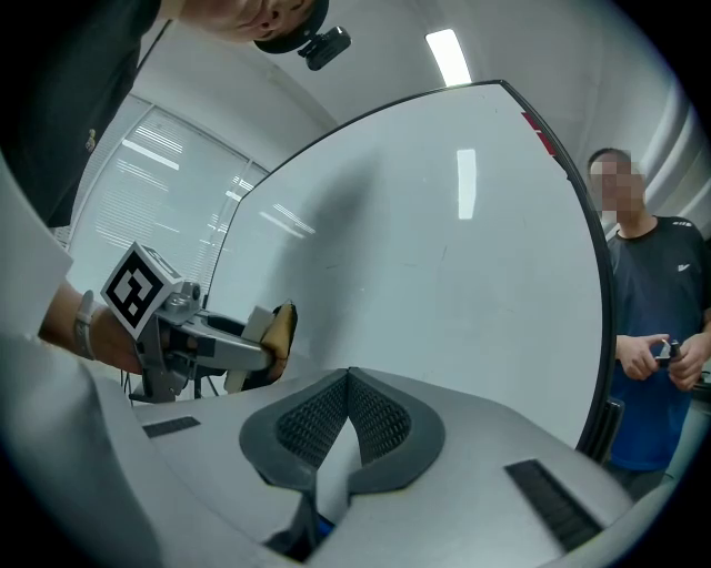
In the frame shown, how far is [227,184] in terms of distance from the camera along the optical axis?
1.06 meters

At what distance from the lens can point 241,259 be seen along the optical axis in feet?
1.75

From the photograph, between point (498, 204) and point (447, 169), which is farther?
point (447, 169)

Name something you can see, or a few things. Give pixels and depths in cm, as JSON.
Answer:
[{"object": "whiteboard", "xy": [443, 279], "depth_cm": 16.6}]

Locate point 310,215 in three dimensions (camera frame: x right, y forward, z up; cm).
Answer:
(-9.5, 34.5, 14.3)

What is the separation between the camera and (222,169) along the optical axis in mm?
1008

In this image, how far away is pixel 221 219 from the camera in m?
1.08

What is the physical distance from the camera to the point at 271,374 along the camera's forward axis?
0.511ft

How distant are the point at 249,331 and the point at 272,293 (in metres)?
0.19

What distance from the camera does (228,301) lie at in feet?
1.68

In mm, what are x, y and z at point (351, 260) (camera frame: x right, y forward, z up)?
(-4, 246, 31)

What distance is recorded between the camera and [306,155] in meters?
0.49

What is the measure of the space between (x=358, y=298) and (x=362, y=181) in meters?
0.22

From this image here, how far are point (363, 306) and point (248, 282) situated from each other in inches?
15.51

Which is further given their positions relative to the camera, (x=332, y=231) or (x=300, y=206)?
(x=300, y=206)

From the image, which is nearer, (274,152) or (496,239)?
(496,239)

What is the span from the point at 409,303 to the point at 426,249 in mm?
67

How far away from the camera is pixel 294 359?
0.839 ft
